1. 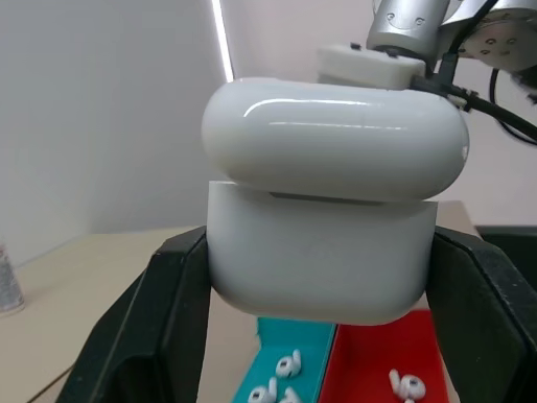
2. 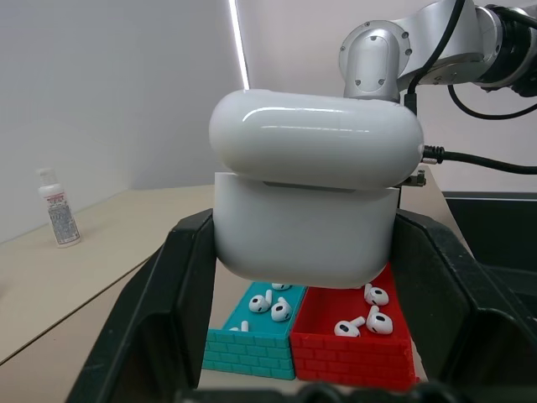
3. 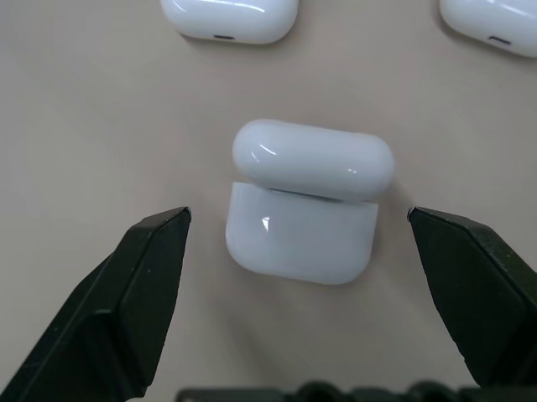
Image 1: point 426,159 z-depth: 7.2 cm
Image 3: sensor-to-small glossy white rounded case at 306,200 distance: 10.3 cm
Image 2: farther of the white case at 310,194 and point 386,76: point 386,76
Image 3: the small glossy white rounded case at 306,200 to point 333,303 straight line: 3.6 cm
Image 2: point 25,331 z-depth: 30.8 cm
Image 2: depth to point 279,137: 7.2 cm
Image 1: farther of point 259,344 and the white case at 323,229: point 259,344
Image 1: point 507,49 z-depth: 27.3 cm
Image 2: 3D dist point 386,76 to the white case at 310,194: 20.8 cm
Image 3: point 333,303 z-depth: 10.9 cm
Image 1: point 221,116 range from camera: 7.4 cm
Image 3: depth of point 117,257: 6.7 cm
